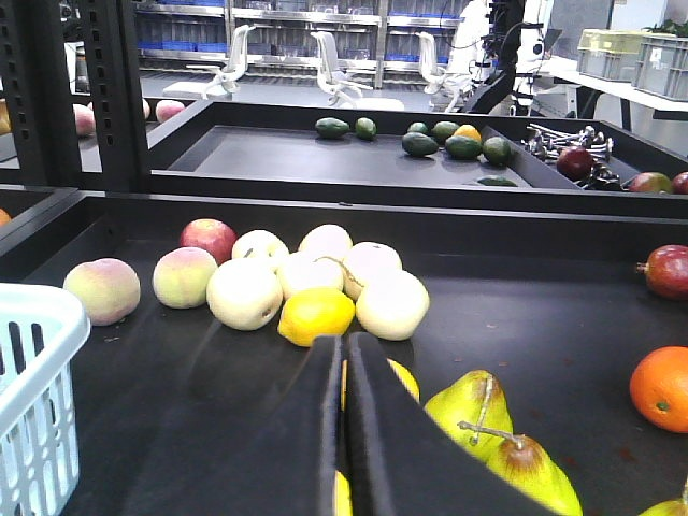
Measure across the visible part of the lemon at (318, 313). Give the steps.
Actual size ~ 8.8 cm
Opposite edges: (278, 328), (352, 301)
Size in pixels = sqrt((352 - 278)**2 + (328 - 301)**2) = 79 px
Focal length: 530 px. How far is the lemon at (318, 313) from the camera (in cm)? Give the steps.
Depth = focal length * actual size / size in pixels = 530 * 8.8 / 79 = 59.0 cm
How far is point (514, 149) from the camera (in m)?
1.312
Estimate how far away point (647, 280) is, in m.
0.744
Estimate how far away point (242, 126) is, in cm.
156.4
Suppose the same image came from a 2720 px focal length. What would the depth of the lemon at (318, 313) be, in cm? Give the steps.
Depth = focal length * actual size / size in pixels = 2720 * 8.8 / 79 = 303.0 cm
